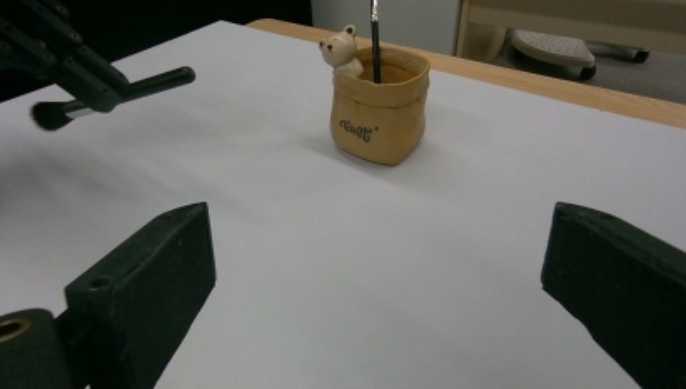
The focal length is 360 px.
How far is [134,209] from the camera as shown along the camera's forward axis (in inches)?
11.63

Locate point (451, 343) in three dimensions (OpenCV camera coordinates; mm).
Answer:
(60, 82, 199)

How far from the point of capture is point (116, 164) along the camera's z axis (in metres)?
0.344

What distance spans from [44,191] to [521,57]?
2.042 meters

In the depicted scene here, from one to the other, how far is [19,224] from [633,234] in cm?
38.7

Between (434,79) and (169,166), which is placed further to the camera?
(434,79)

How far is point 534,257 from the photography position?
236mm

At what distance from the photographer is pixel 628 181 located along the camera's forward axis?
283mm

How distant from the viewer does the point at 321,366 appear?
0.194 meters

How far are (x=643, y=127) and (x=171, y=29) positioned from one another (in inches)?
53.00

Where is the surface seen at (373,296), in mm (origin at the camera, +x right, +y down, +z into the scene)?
(19, 63, 223)

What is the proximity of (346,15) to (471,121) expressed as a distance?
1494 mm

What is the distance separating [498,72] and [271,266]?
1.323 feet

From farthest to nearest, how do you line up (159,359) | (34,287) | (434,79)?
1. (434,79)
2. (34,287)
3. (159,359)

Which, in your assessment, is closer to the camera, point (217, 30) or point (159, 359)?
point (159, 359)

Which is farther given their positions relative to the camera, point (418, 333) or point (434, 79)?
point (434, 79)

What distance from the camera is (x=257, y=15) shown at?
1484 millimetres

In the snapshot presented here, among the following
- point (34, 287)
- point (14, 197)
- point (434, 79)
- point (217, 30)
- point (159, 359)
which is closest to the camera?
point (159, 359)

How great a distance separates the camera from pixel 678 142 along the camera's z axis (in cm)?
31.4

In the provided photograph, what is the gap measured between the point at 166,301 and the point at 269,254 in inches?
7.30

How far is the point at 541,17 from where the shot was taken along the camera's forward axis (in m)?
1.267

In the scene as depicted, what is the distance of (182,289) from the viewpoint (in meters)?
0.075

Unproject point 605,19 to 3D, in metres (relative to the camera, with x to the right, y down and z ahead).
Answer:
(0.856, -0.573, 1.168)
